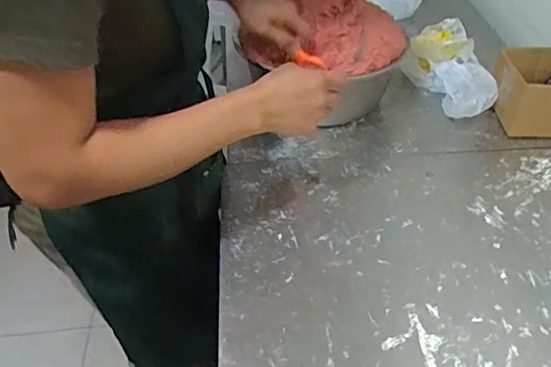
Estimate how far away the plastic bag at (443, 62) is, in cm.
94.7
